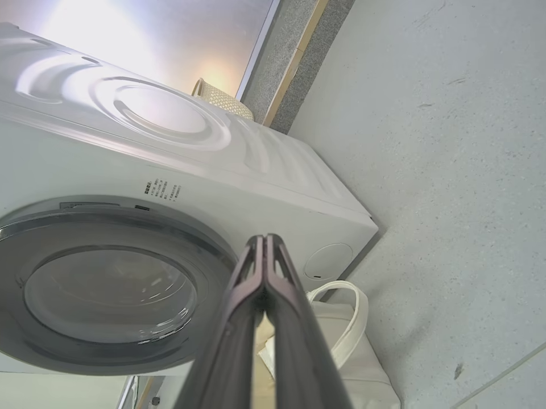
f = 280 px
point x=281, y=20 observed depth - 114.8 centimetres.
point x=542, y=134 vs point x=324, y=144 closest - Point x=542, y=134.
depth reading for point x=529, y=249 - 38.9 centimetres.
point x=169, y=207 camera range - 44.2 centimetres.
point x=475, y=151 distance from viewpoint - 49.3 centimetres.
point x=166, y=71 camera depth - 122.8 centimetres.
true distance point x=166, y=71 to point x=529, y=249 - 135.5 centimetres.
